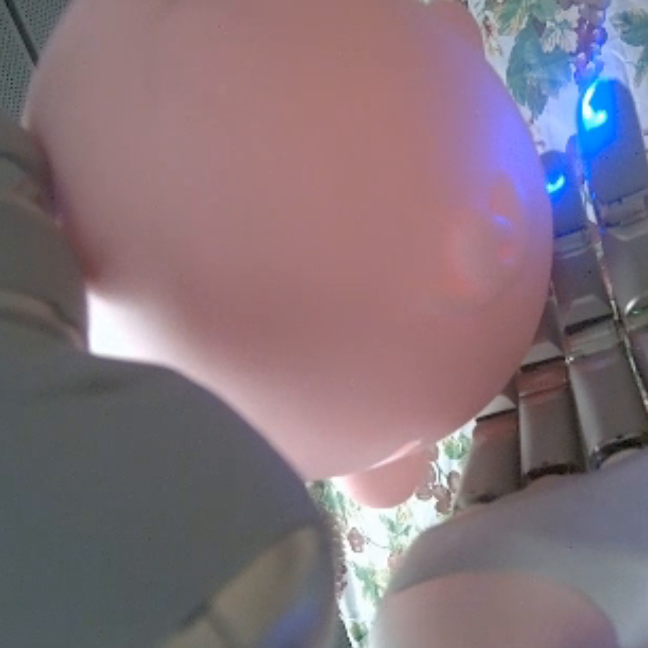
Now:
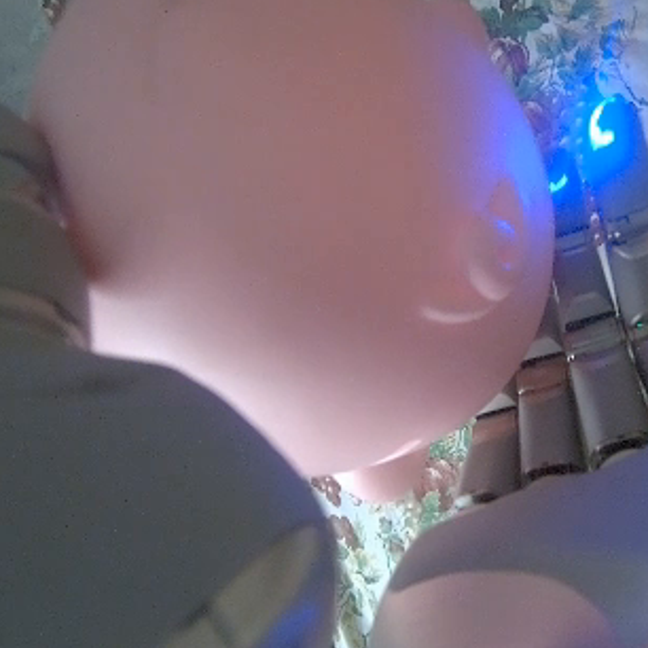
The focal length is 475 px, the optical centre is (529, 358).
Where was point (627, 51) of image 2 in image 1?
out of view
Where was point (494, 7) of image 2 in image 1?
out of view
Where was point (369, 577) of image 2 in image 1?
hidden
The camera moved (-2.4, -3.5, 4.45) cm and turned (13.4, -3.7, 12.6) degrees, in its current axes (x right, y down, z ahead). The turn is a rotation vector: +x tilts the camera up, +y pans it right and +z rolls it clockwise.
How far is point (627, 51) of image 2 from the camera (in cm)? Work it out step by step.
Same point in image 1: out of view, so can't triangulate
Estimated depth ≈ 50.9 cm
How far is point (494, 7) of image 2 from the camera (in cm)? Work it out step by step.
Same point in image 1: out of view, so can't triangulate
Estimated depth ≈ 54.4 cm
